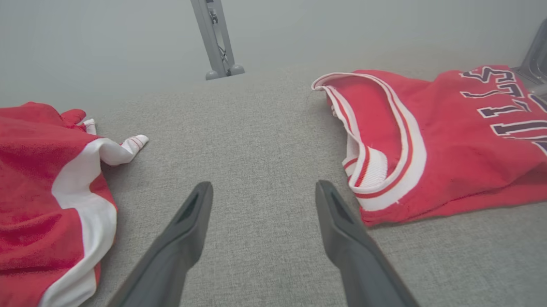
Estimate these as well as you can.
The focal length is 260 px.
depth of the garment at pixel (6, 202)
The garment at pixel (6, 202) sits about 14.4 cm away.
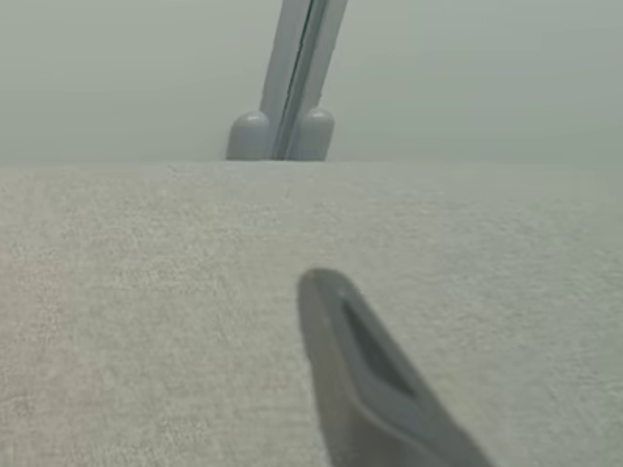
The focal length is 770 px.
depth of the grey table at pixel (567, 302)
The grey table at pixel (567, 302) sits about 33.6 cm away.
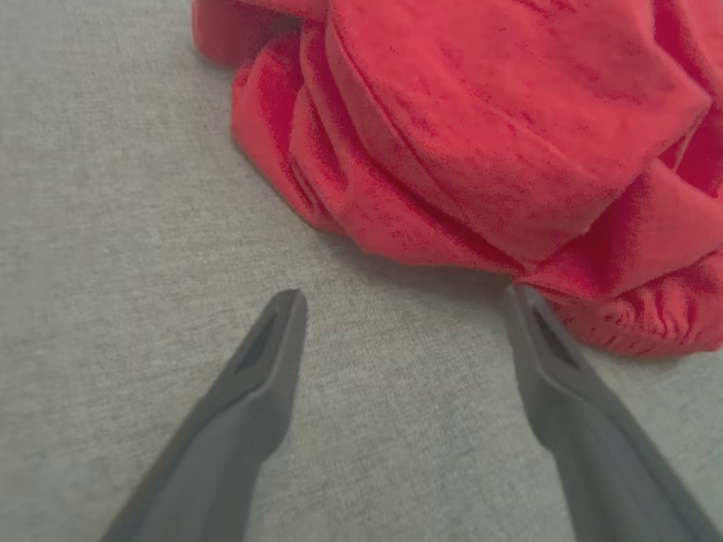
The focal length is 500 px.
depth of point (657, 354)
Point (657, 354) sits about 16.0 cm away.
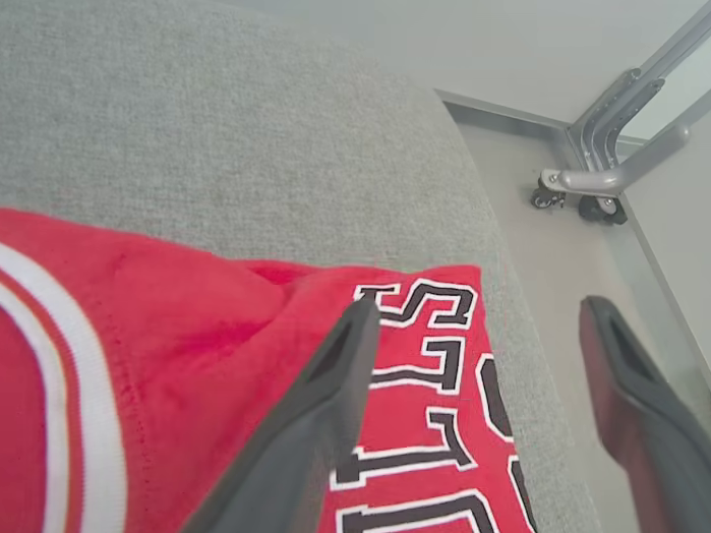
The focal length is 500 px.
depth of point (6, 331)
Point (6, 331) sits about 15.0 cm away.
